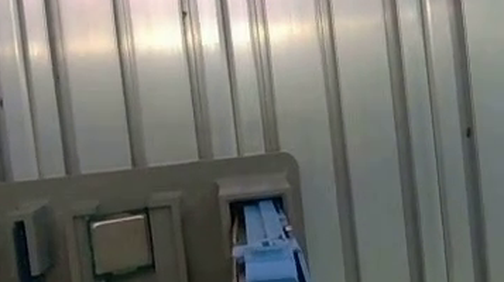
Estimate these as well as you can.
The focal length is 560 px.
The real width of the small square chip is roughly 0.032 m.
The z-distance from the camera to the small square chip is 0.317 m.
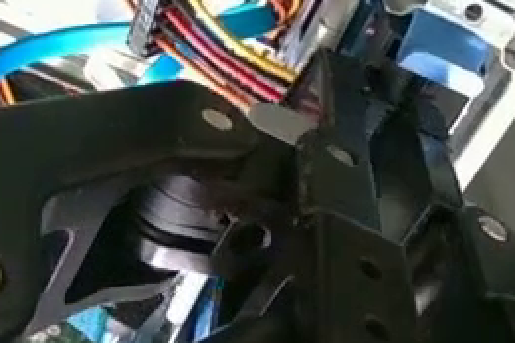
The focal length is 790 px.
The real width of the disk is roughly 0.017 m.
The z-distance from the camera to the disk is 0.145 m.
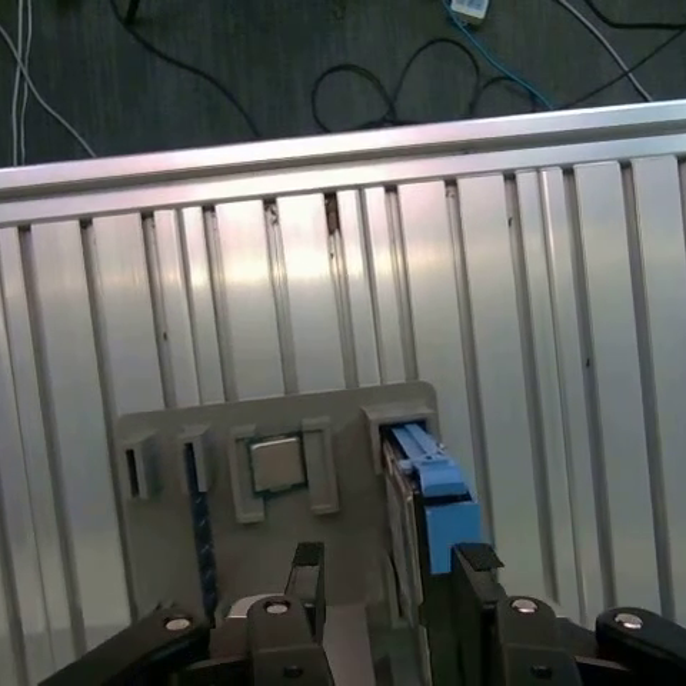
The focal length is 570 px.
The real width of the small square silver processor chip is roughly 0.032 m.
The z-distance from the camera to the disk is 0.213 m.
